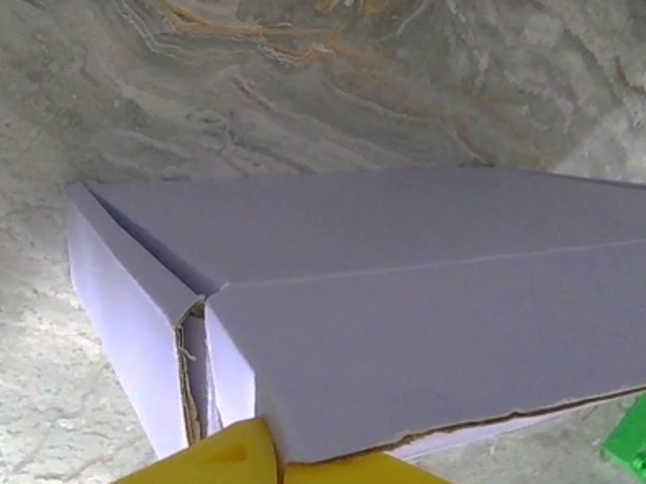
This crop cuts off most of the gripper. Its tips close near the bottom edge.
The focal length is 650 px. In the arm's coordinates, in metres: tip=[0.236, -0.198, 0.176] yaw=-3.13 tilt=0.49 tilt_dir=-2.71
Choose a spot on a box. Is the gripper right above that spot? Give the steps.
Box: pixel (473, 301)
Going straight down, the gripper lands at: (212, 381)
Gap right in the picture ≈ 0.050 m
Gap up in the picture ≈ 0.010 m
Picture right, in the arm's axes = (cos(yaw), sin(yaw)) = (cos(-3.13), sin(-3.13)) = (-1.000, -0.012)
Picture up, in the arm's axes = (-sin(yaw), cos(yaw)) = (0.012, -1.000)
Move = gap right × picture right + gap up × picture up = 0.050 × (-1.000, -0.012) + 0.010 × (0.012, -1.000) = (-0.050, -0.011) m
Target = tip + move = (0.236, -0.198) + (-0.050, -0.011) = (0.186, -0.209) m
Length of the move = √((-0.050)² + (-0.011)²) = 0.051 m
Lined up (within 0.02 m)? 0.051 ≥ 0.02, so no
